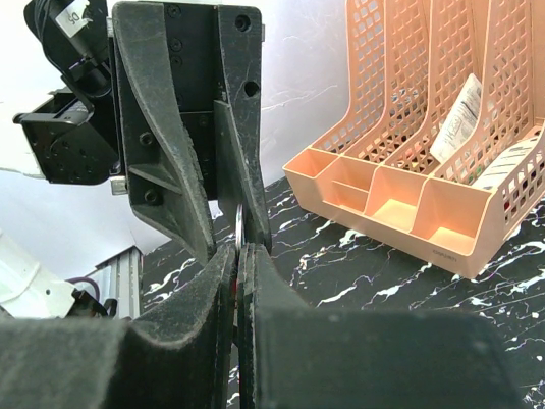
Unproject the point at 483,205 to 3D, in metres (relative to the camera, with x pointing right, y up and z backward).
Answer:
(0.246, -0.001, -0.471)

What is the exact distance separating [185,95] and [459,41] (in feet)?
1.804

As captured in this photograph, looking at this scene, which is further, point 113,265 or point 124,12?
point 113,265

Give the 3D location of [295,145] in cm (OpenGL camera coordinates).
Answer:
(4.9, 12.4, -84.4)

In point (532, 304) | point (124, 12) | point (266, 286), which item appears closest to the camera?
point (266, 286)

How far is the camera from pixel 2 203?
731mm

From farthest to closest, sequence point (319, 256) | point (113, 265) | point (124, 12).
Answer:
point (113, 265), point (319, 256), point (124, 12)

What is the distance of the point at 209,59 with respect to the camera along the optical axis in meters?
0.199

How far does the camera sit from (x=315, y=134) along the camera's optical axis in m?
0.846

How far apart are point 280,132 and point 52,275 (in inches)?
19.54

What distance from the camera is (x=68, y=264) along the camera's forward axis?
824 millimetres

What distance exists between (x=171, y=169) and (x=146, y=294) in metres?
0.585

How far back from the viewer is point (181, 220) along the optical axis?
18.0 centimetres

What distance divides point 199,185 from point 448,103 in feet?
1.877

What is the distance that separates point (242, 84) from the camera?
0.620ft

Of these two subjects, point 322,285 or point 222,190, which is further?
point 322,285

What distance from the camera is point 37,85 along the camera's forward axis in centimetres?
64.2

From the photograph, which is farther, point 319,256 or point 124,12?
point 319,256

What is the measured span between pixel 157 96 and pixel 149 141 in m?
0.031

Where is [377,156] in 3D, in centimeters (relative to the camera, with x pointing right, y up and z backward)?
(17.9, 8.2, -69.1)

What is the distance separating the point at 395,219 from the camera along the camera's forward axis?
57.6 cm

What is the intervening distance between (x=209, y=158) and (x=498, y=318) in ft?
1.240

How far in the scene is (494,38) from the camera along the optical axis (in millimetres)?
511
